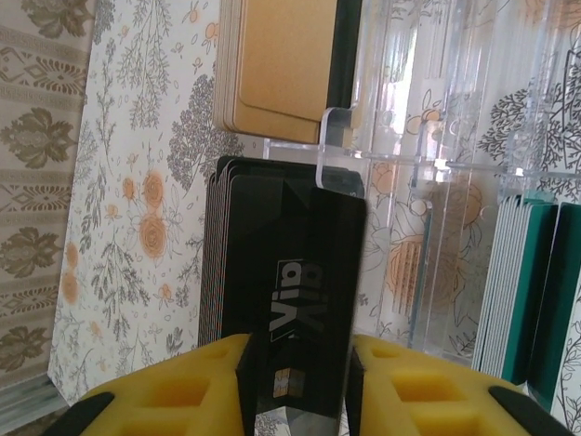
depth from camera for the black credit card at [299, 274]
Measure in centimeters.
12.6 cm or so.
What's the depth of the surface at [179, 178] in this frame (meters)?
Its depth is about 0.303 m.
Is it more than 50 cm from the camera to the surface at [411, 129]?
No
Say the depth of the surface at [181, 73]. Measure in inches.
Close to 11.6 in.
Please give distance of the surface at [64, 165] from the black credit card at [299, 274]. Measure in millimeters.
Around 420 mm.
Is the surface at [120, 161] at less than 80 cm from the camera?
Yes
